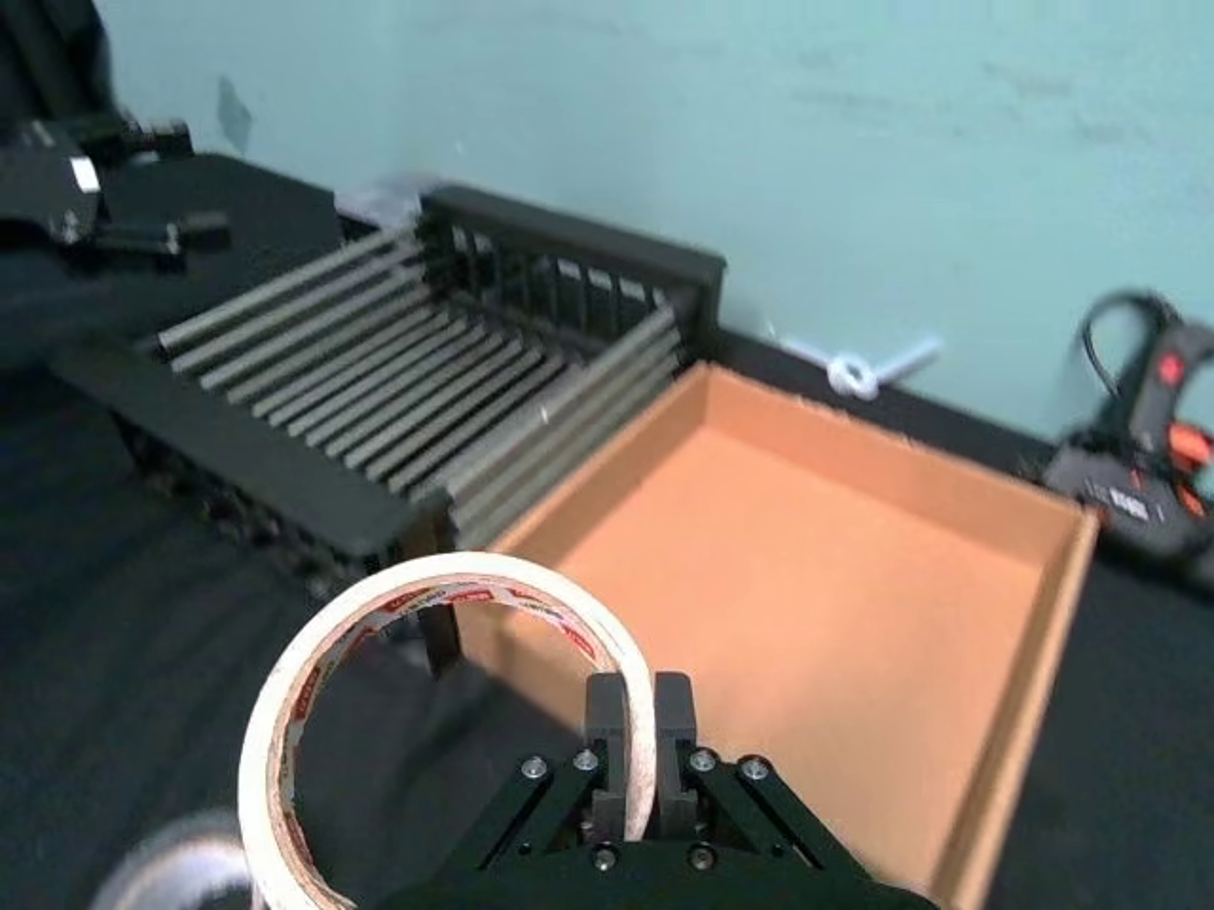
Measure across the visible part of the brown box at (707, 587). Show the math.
Real size: about 20.4 cm
Edge pixels: (525, 517), (1042, 718)
Size in the image = sqrt((1042 - 525)^2 + (718 - 517)^2) = 555 px
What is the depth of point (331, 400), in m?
0.438
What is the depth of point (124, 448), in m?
0.424
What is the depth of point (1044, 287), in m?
0.381
